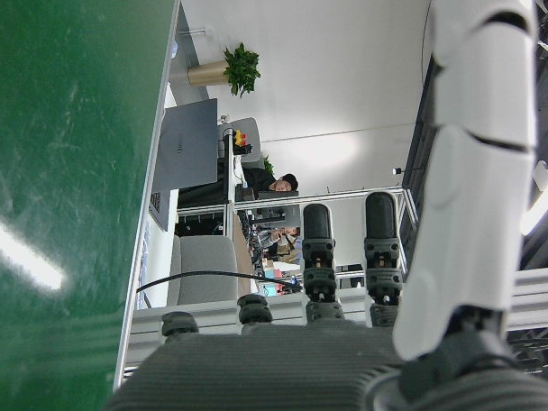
distance from camera to the surface at [532, 45] = 7.6 centimeters
the surface at [497, 60] camera depth = 7.4 centimeters
sensor-to-surface at [413, 387] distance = 7.4 centimeters
the surface at [515, 388] range from camera = 6.2 centimeters
the surface at [118, 43] camera distance = 41.6 centimeters
the surface at [435, 50] depth from viewpoint = 8.4 centimeters
the surface at [535, 278] z distance from camera = 47.6 centimeters
